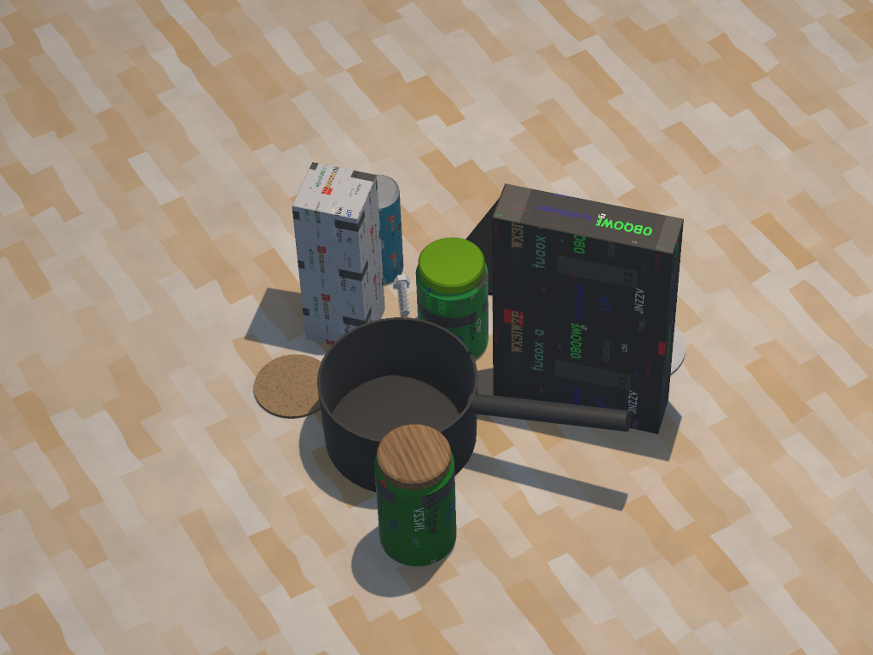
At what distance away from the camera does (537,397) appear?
251.0cm

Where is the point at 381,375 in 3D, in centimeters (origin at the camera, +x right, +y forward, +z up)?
(-6.1, 255.2, -5.3)

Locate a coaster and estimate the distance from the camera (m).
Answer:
[289, 386], 2.548 m

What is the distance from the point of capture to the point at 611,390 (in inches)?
97.00

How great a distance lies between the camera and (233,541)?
7.944 ft

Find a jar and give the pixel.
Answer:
[415, 495]

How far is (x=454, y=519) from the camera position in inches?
93.62

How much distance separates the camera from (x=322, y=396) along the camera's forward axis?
8.073 feet

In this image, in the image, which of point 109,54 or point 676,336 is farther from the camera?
point 109,54

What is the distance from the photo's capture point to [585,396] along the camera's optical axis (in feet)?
8.152

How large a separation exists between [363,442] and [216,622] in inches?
9.36

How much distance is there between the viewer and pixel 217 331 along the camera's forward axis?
260.7cm

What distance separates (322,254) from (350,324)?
0.111 metres

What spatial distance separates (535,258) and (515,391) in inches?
8.76

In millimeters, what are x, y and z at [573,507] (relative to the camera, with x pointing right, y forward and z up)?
(144, 2438, -190)

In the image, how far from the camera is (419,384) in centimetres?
254.6

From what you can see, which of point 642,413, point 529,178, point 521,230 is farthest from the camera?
point 529,178

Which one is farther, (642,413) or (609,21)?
(609,21)

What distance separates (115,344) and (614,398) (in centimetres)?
56.8
